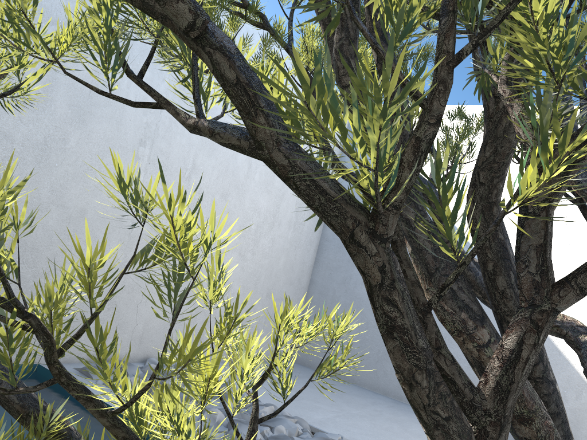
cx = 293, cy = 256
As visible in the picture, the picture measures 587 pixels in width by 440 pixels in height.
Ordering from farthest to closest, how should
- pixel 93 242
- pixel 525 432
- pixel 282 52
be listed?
1. pixel 282 52
2. pixel 93 242
3. pixel 525 432

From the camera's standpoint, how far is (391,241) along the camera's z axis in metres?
0.23

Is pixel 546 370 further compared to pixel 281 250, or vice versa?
pixel 281 250

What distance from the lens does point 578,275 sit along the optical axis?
225mm

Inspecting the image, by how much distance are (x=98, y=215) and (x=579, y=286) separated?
3.24 metres

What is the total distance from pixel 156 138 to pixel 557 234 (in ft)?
10.4

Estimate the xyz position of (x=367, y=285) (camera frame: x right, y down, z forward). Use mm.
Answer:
(32, 12, 222)

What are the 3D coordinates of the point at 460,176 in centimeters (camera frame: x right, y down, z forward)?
(150, -73, 456)

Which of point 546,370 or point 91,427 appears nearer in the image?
point 546,370

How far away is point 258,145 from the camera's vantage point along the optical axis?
0.72 feet

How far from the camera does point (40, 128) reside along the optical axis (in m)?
2.78

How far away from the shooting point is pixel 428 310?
0.79 ft

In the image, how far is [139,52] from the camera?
3.18 meters

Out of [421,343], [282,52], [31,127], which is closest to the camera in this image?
[421,343]

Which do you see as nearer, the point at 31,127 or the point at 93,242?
the point at 31,127

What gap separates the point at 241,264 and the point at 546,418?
390 cm

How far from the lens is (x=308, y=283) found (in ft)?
17.2

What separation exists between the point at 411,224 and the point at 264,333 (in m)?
4.34

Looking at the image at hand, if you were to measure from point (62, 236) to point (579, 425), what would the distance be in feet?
12.5

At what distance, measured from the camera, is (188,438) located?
31 centimetres

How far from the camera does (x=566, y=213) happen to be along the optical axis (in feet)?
13.2

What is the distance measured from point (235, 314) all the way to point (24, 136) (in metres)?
2.83

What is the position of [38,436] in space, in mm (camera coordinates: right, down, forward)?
(-184, 130, 366)
